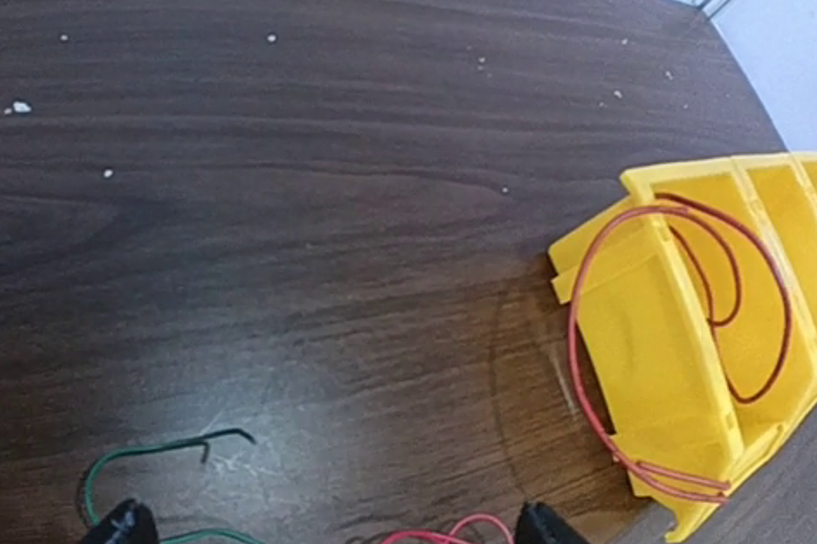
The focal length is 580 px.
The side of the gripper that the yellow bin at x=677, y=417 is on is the right.
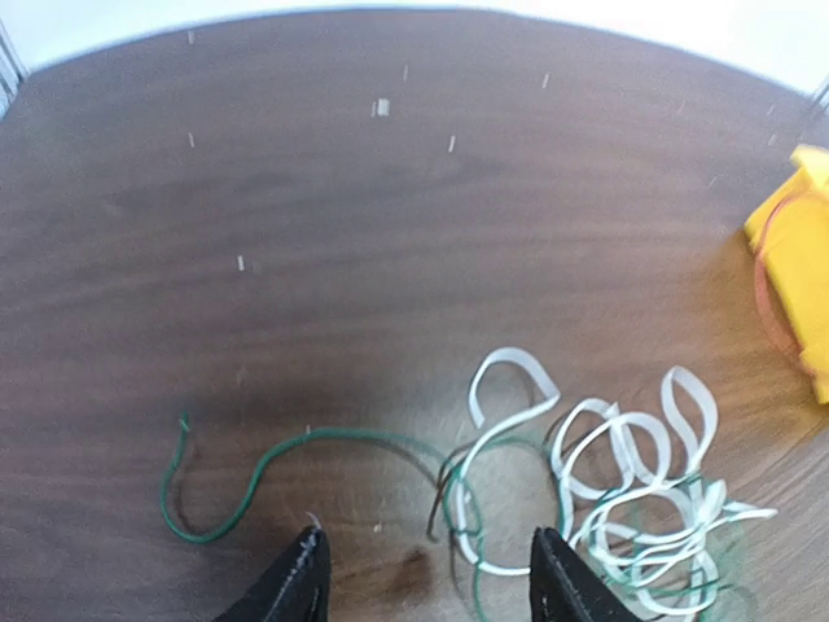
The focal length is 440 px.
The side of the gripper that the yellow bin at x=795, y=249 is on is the right.
